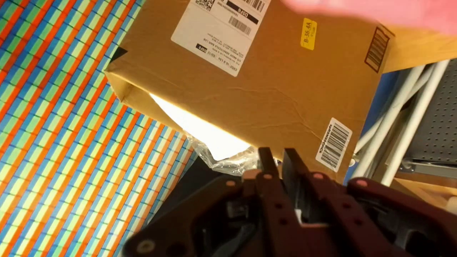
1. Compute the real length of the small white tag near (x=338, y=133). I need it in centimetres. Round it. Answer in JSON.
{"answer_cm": 7}
